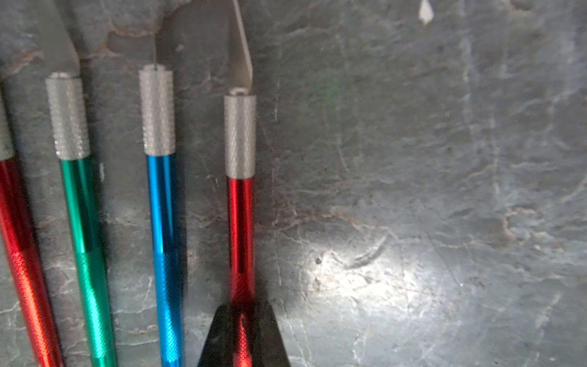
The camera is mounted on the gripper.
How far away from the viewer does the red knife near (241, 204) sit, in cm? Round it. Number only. 8
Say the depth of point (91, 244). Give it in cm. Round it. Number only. 8
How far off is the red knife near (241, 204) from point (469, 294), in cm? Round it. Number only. 7
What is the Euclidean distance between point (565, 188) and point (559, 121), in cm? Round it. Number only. 2
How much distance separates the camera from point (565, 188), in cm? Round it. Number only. 9
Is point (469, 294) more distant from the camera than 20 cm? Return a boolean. false
